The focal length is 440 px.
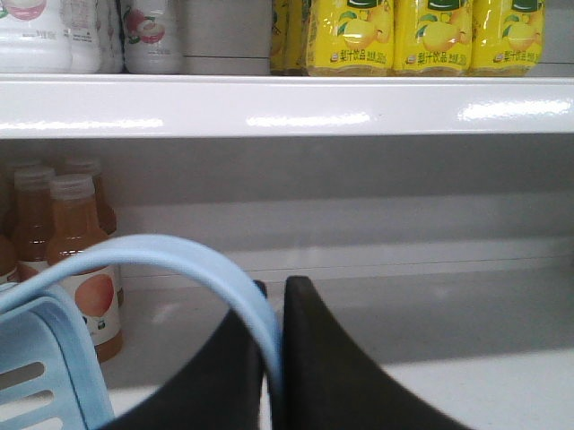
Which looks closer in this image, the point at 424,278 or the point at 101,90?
the point at 101,90

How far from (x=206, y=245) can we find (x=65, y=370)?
1.358 feet

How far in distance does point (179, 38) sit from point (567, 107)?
408mm

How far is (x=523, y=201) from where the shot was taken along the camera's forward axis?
0.67m

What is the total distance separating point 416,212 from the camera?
655 mm

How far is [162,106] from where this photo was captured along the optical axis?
0.784 ft

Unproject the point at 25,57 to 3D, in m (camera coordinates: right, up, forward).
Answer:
(-0.148, 0.083, 0.262)

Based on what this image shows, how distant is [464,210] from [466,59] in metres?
0.38

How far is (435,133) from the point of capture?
0.26 metres

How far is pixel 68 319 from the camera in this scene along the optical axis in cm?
19.5

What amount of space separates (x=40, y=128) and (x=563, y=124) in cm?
30.2

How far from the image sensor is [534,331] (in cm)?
54.9

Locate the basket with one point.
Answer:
(45, 377)

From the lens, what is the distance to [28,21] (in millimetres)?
277

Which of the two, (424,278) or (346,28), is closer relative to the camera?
(346,28)

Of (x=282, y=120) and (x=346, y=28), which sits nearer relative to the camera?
(x=282, y=120)

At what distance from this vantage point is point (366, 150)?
2.018 feet

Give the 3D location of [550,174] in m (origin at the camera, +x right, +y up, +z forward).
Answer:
(0.414, 0.036, 0.666)
